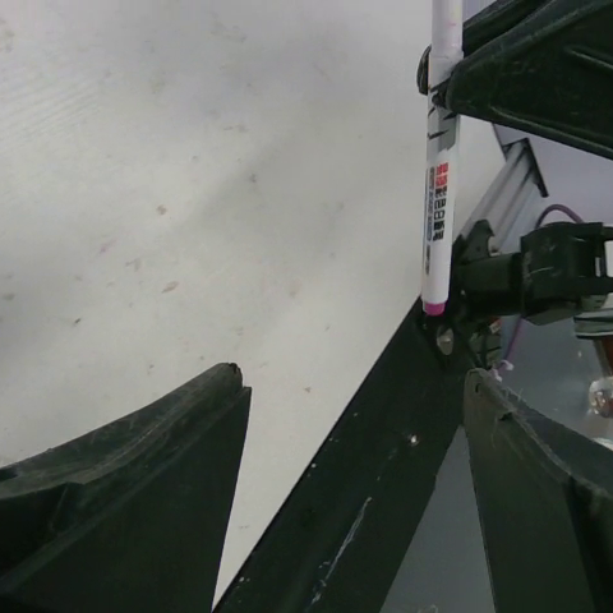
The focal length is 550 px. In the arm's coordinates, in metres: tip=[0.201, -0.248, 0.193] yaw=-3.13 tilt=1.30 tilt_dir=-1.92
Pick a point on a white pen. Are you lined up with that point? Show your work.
White pen: pixel (447, 47)
Going straight down, the gripper lands at: (55, 403)
Offset right in the picture ≈ 0.005 m
Offset up in the picture ≈ 0.092 m
Picture right, in the arm's axes = (cos(yaw), sin(yaw)) = (cos(-3.13), sin(-3.13)) = (-1.000, -0.012)
Picture up, in the arm's axes = (-sin(yaw), cos(yaw)) = (0.012, -1.000)
Move = offset right × picture right + offset up × picture up = 0.005 × (-1.000, -0.012) + 0.092 × (0.012, -1.000) = (-0.004, -0.092) m
Goal = tip + move = (0.201, -0.248) + (-0.004, -0.092) = (0.197, -0.340) m
Length of the move = √((-0.004)² + (-0.092)²) = 0.092 m
Lined up (within 0.02 m)? 0.092 ≥ 0.02, so no
